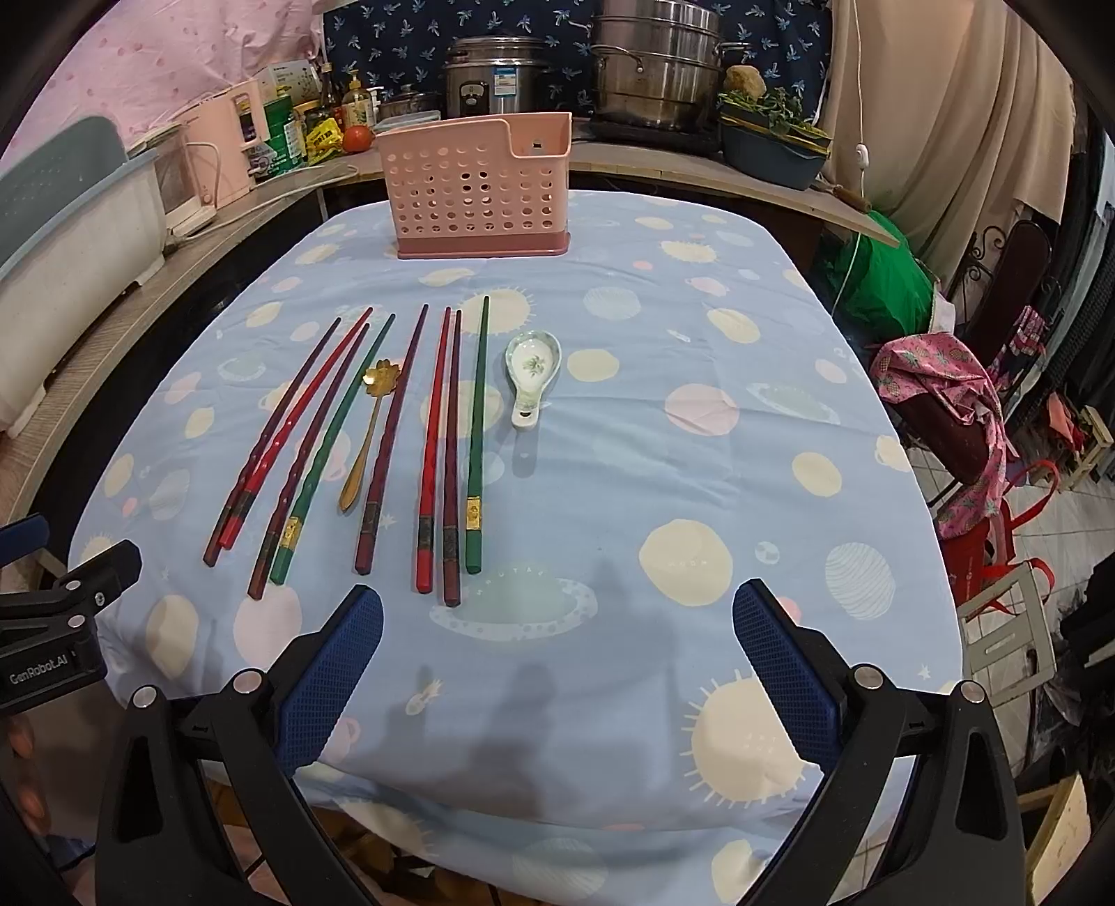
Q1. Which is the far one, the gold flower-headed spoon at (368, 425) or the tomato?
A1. The tomato.

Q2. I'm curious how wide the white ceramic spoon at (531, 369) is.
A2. 30 millimeters.

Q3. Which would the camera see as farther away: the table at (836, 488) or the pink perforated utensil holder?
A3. The pink perforated utensil holder.

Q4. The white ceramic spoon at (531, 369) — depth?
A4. 285 millimeters.

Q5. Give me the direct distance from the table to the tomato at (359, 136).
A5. 1114 millimeters.

